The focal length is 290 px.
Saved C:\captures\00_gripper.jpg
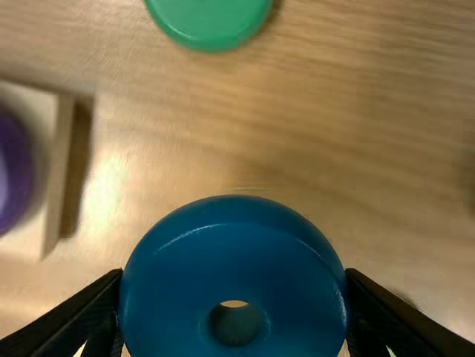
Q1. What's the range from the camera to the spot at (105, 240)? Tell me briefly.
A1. The depth at the spot at (105, 240) is 16.9 centimetres.

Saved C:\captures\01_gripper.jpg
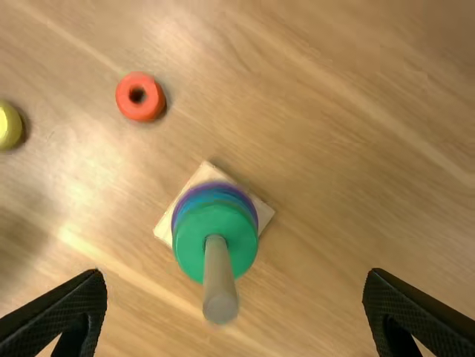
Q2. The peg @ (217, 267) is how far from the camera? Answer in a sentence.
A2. Judging by eye, the peg @ (217, 267) is 13.6 centimetres from the camera.

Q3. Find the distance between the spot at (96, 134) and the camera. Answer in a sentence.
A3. From the lens, the spot at (96, 134) is about 27.7 centimetres away.

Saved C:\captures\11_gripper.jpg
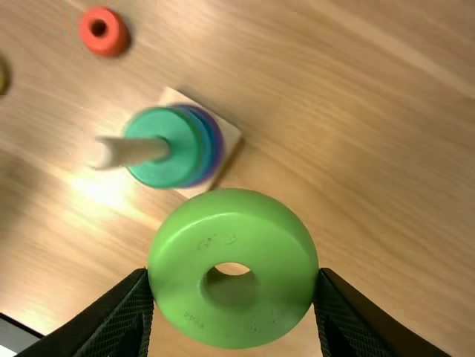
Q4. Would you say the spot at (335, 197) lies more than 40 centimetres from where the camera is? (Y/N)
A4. N.

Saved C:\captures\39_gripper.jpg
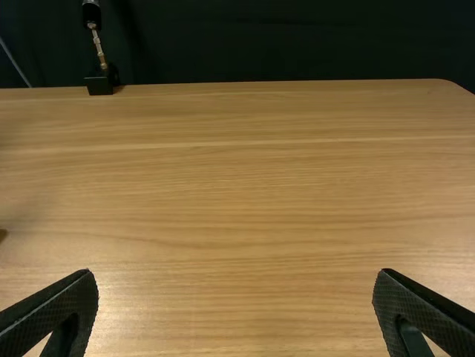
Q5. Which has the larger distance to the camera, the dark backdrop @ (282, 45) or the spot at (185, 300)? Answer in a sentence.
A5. Between the dark backdrop @ (282, 45) and the spot at (185, 300), the object deeper in the scene is the dark backdrop @ (282, 45).

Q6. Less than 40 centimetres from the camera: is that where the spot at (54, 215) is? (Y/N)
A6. Y.

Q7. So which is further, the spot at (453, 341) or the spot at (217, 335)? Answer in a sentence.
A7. Depth comparison of the spot at (453, 341) and the spot at (217, 335): the farther is the spot at (217, 335).

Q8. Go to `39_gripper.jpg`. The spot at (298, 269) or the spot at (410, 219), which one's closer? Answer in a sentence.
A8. Between the spot at (410, 219) and the spot at (298, 269), the one that comes first in depth is the spot at (298, 269).

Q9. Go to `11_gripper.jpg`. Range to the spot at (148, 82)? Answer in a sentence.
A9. Along the camera's viewing axis, the spot at (148, 82) is 29.3 centimetres out.

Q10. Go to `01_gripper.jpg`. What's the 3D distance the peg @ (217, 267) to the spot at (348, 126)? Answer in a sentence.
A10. The distance from the peg @ (217, 267) to the spot at (348, 126) is 22.8 centimetres.

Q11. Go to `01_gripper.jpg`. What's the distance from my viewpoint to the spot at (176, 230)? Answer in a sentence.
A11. From the lens, the spot at (176, 230) is about 19.8 centimetres away.

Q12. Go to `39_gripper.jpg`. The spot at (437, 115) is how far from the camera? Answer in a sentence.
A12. The spot at (437, 115) has a depth from the camera of 48.1 centimetres.

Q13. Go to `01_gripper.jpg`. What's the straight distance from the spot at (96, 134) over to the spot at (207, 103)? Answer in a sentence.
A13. The estimated distance from the spot at (207, 103) to the spot at (96, 134) is 11.1 centimetres.

